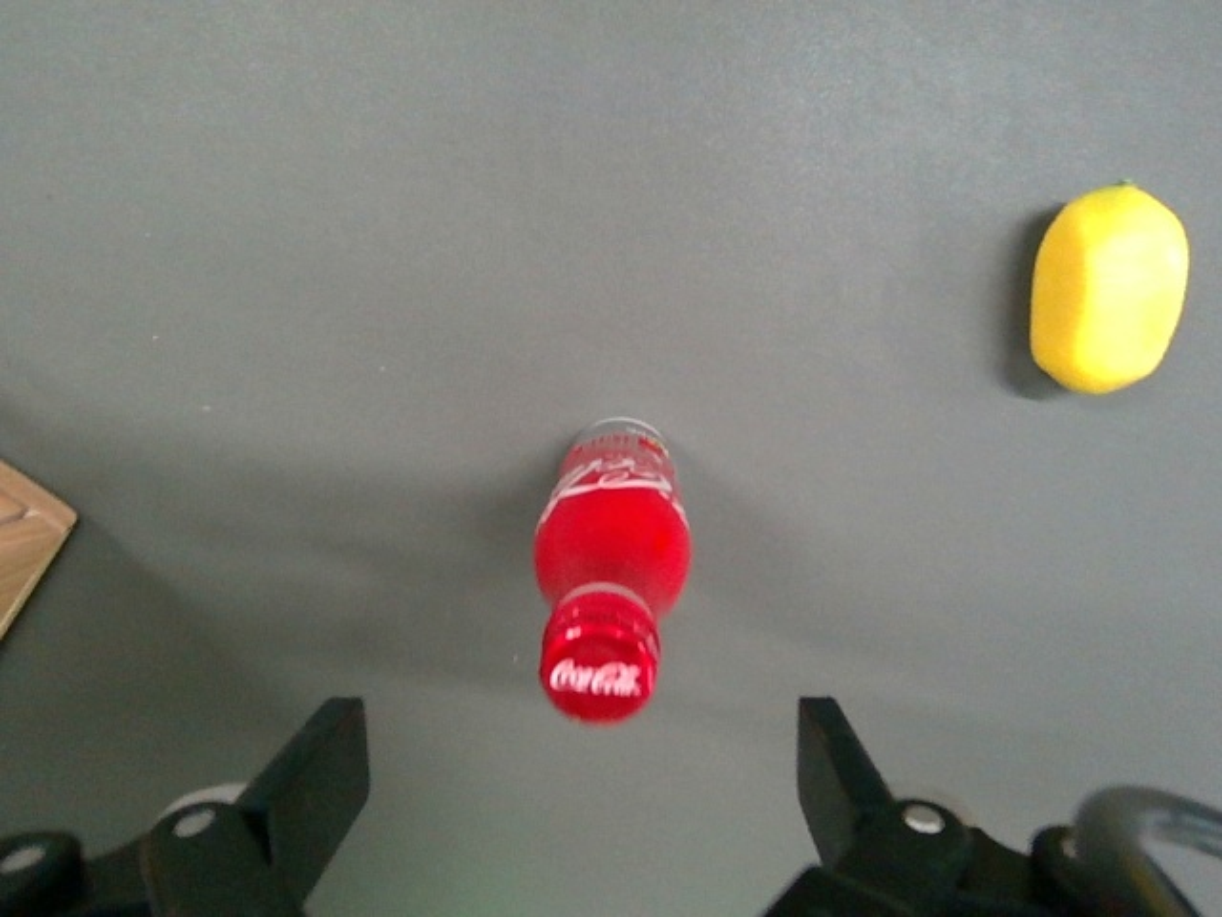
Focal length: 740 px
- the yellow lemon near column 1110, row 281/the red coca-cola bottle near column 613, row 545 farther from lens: the yellow lemon
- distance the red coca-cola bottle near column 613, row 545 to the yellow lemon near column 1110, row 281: 22.4 cm
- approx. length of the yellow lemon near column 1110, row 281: 8.1 cm
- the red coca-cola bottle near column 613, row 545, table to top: 18.4 cm
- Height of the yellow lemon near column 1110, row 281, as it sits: 4.6 cm
